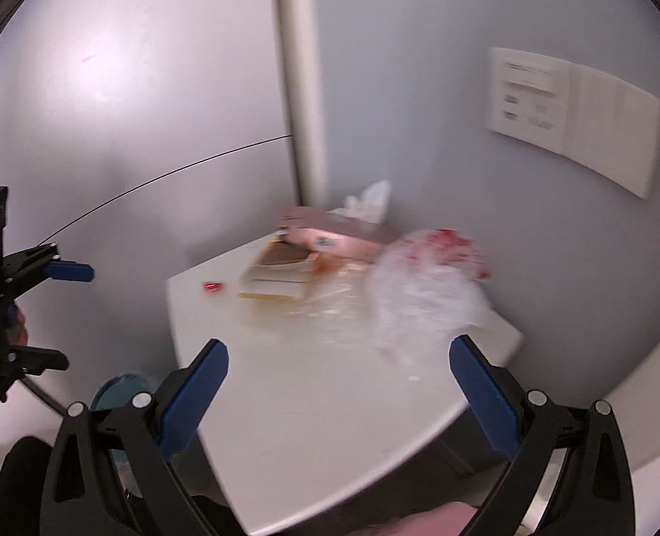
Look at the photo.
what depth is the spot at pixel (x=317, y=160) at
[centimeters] 46 cm
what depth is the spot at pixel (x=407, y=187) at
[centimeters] 30 cm
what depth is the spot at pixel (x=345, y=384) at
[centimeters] 28 cm
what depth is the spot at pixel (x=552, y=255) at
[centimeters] 17 cm
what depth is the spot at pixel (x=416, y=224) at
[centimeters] 32 cm
